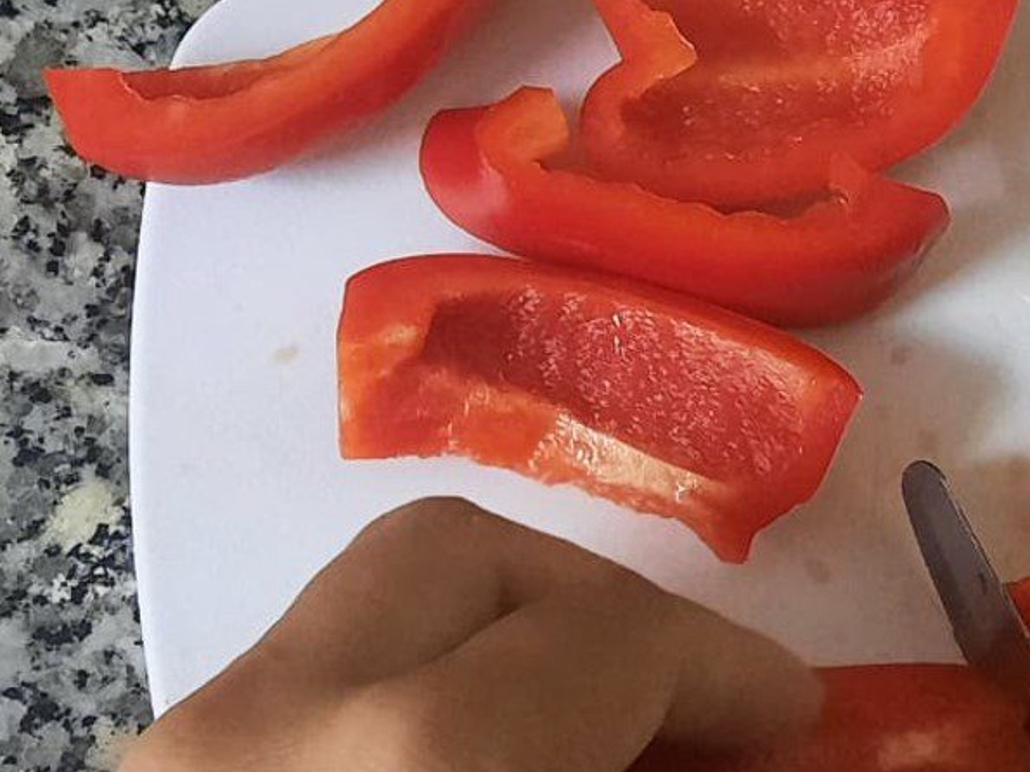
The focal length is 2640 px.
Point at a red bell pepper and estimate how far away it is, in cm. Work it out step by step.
Location: (675, 232)
Endpoints: (421, 165), (909, 269)
Span in pixels = √((909 − 421)² + (269 − 165)²) = 499 px
Actual span ≈ 8.8 cm
Depth = focal length × actual span ÷ span in pixels = 2640 × 8.8 ÷ 499 = 46.6 cm
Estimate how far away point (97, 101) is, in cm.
47.5
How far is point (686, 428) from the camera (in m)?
0.467
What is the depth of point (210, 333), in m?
0.478
